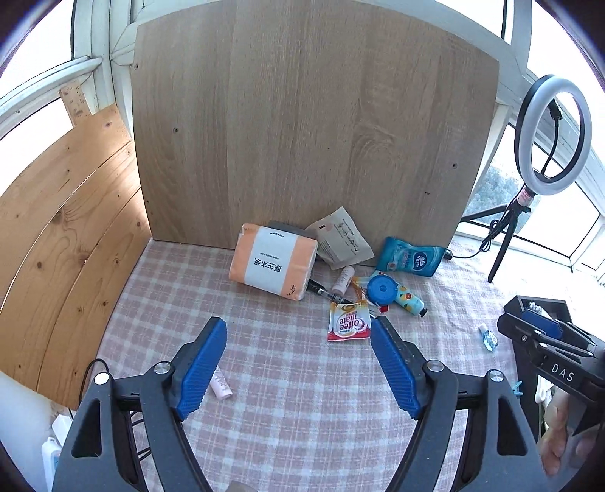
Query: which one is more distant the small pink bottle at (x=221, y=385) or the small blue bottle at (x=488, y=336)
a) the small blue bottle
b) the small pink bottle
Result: a
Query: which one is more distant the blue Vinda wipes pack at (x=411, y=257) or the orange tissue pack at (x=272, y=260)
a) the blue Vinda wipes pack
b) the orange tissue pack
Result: a
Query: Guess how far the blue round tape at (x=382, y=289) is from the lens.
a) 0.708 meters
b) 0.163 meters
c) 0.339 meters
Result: c
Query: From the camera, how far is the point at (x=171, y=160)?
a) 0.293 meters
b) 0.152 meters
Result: a
